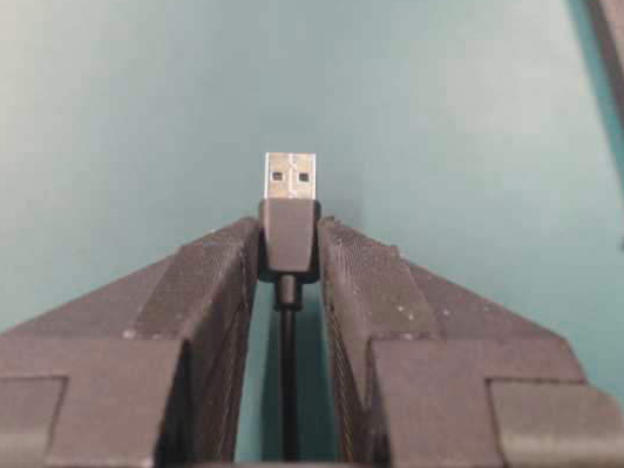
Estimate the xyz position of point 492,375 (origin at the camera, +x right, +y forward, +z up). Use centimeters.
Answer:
(1.9, 8.2, -1.5)

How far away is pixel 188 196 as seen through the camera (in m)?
0.19

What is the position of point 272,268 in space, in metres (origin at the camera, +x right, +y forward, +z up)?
(-0.008, 0.164, -0.007)

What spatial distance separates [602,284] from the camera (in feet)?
0.61

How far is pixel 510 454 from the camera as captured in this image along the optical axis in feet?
0.23

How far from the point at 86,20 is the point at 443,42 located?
99mm

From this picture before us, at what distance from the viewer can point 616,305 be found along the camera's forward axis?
0.600ft

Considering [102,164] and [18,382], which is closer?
[18,382]

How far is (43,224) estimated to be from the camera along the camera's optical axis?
0.592 ft

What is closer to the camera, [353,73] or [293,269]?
[293,269]

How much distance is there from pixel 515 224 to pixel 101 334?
13.0 centimetres

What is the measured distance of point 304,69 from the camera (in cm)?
20.7

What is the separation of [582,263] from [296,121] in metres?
0.08

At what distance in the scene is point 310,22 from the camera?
0.21 meters

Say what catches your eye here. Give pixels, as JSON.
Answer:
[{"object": "USB cable", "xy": [291, 208]}]

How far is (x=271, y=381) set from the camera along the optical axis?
0.562ft

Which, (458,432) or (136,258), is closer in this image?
(458,432)
